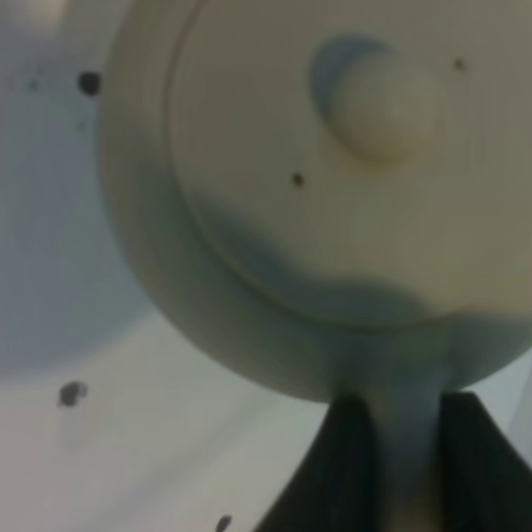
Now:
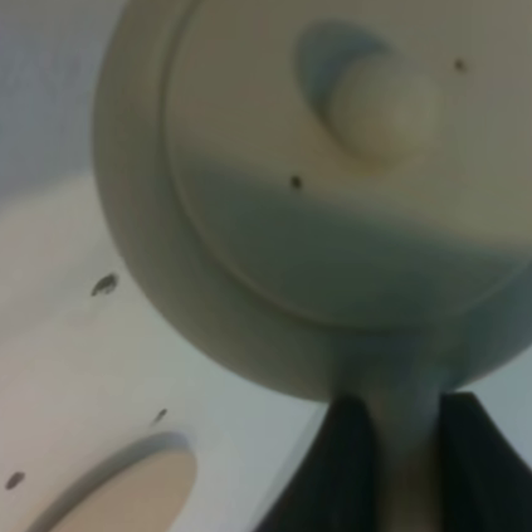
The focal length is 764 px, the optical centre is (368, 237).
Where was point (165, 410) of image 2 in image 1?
hidden
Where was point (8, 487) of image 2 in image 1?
[218, 531]
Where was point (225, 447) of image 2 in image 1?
hidden
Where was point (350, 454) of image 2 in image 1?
on the gripper
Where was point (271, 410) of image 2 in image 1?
hidden
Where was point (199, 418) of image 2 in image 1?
hidden
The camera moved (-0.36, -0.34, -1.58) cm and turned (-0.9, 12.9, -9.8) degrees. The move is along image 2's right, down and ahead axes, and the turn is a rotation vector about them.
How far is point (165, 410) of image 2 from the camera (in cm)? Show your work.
In image 1: hidden, so can't triangulate
Estimated depth ≈ 33.6 cm
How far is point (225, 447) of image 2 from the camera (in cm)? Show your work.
In image 1: hidden, so can't triangulate
Estimated depth ≈ 41.4 cm
